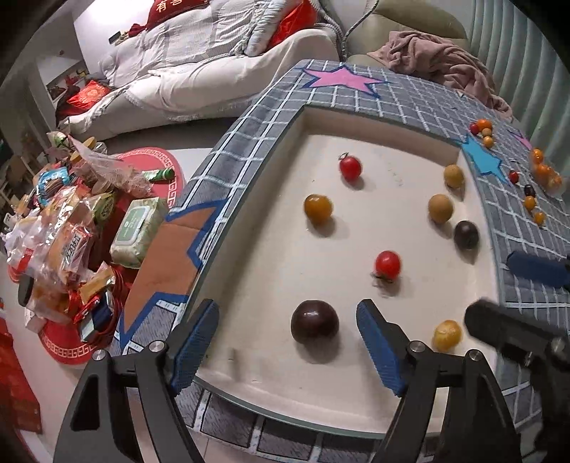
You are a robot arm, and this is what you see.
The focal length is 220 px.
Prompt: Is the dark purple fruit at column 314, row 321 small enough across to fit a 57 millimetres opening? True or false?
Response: True.

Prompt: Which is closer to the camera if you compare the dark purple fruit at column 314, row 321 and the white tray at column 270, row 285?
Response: The dark purple fruit.

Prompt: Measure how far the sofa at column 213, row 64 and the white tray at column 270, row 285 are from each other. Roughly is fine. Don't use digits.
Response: One thousand two hundred forty-four millimetres.

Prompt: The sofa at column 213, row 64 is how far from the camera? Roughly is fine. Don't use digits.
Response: Eight hundred twenty-four millimetres.

